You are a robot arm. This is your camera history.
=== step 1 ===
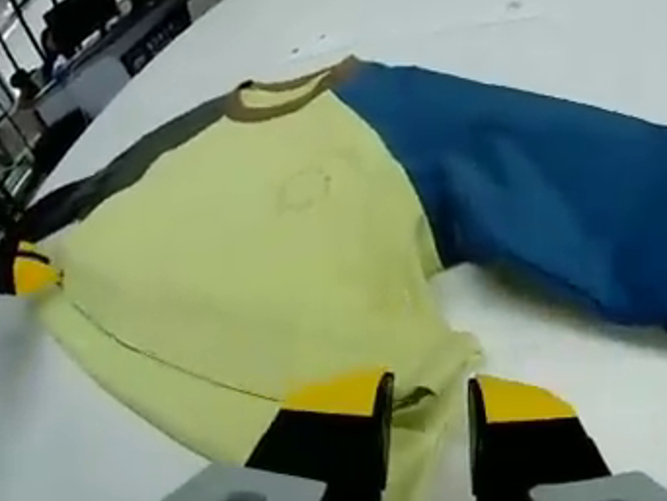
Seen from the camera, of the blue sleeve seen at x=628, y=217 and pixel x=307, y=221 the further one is pixel x=307, y=221.
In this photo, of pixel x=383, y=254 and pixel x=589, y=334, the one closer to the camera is pixel x=589, y=334.
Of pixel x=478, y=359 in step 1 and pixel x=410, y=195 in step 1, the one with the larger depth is pixel x=410, y=195 in step 1.
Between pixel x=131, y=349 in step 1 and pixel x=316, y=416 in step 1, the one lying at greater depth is pixel x=131, y=349 in step 1.
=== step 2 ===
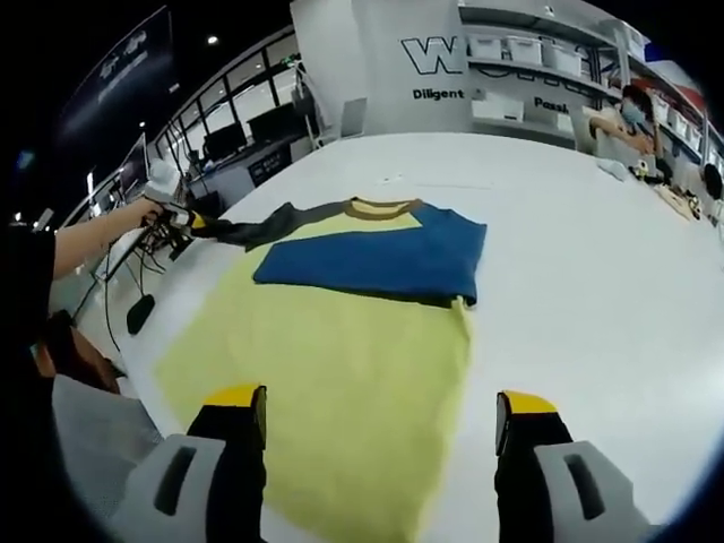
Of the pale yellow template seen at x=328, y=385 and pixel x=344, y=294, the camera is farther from pixel x=344, y=294.
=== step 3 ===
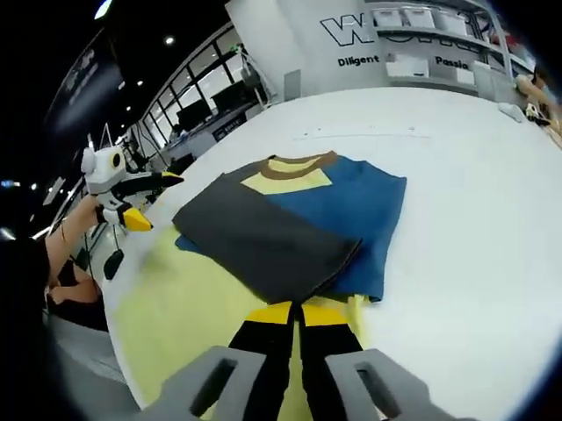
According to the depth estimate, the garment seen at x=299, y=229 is 7.1 in from the camera.
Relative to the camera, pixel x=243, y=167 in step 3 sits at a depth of 13.9 in.
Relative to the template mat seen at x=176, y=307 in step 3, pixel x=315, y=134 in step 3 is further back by 7.7 in.
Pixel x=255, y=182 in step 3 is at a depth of 11.2 in.
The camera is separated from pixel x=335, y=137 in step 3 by 12.8 in.
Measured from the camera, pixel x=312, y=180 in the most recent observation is 9.3 in away.
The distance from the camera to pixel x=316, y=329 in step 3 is 3.0 in.
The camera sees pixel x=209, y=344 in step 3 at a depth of 5.0 in.
